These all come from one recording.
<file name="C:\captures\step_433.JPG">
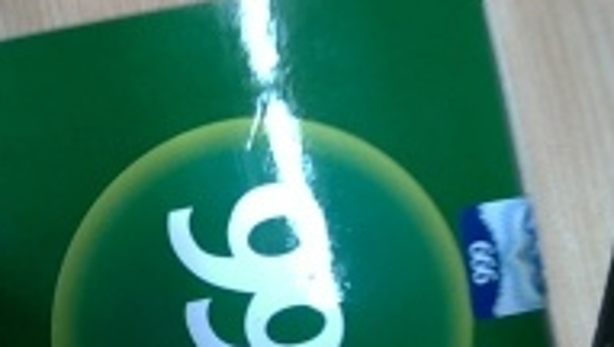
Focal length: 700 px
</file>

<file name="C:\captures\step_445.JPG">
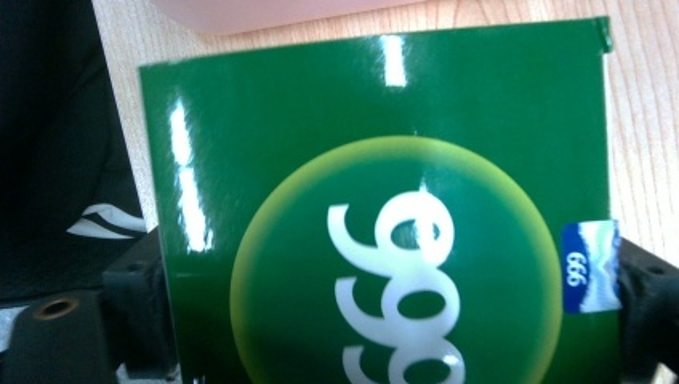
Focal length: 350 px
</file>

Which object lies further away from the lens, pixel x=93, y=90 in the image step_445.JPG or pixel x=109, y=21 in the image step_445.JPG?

Pixel x=93, y=90 in the image step_445.JPG

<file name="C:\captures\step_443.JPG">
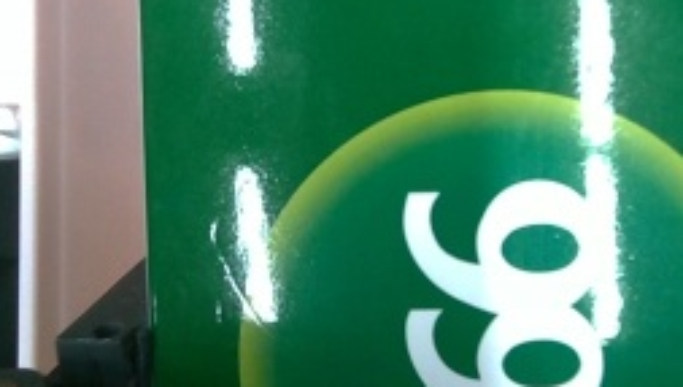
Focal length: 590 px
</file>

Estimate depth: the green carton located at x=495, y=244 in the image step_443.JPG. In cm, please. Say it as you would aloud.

Six centimetres

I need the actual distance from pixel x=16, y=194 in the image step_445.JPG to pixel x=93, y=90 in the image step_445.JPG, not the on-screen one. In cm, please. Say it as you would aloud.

Eight centimetres

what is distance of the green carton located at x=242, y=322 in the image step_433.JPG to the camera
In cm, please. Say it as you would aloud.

Nine centimetres

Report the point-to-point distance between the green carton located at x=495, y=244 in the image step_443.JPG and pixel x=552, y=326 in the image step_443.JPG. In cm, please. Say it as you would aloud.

One centimetre

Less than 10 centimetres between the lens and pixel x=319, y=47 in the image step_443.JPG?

Yes

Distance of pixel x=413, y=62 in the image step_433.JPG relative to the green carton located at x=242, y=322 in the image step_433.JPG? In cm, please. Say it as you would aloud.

Four centimetres

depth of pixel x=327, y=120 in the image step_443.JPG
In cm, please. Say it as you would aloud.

Six centimetres

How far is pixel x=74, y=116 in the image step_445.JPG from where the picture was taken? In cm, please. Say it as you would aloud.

Nineteen centimetres

